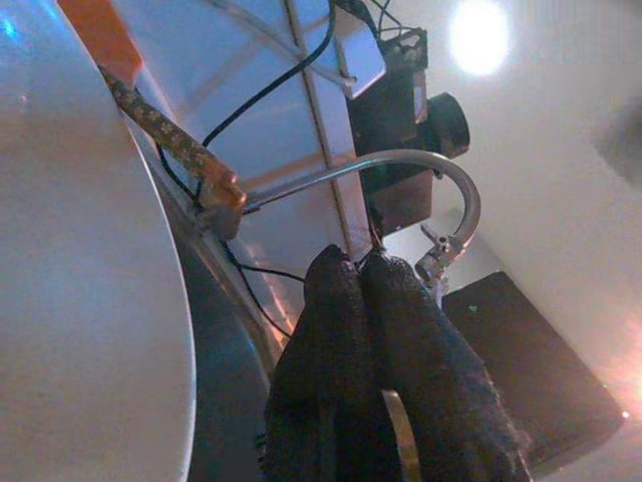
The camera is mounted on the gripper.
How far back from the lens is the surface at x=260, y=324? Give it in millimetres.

679 mm

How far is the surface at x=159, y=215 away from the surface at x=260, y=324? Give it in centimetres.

54.0 cm

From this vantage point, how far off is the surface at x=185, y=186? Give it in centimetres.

49.0 cm

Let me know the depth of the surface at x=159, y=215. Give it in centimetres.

15.9 cm

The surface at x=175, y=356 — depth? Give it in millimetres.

151 mm

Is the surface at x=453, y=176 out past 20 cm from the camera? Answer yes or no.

Yes

